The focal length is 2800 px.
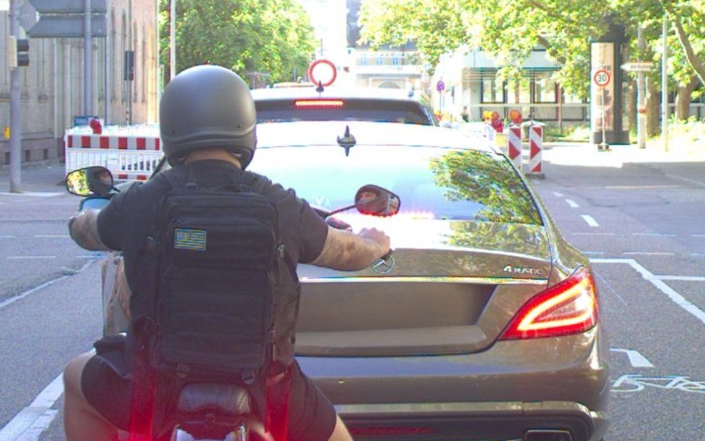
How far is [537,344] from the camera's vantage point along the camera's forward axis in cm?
977

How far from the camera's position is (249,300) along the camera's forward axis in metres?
7.11

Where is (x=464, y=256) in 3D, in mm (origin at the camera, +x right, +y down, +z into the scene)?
(391, 125, 9841)

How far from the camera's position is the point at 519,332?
973cm

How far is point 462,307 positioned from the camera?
972cm

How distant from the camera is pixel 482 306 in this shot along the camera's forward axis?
31.6ft

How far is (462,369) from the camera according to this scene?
9.68m

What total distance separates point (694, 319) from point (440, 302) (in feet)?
34.1

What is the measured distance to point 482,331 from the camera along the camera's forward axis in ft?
32.1

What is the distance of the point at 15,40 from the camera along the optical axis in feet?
200

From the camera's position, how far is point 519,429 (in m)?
9.62

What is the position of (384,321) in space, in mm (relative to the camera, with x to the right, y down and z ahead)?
(112, 348, 9766)

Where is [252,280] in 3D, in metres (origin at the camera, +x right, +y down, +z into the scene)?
(-0.25, 0.15, 7.06)
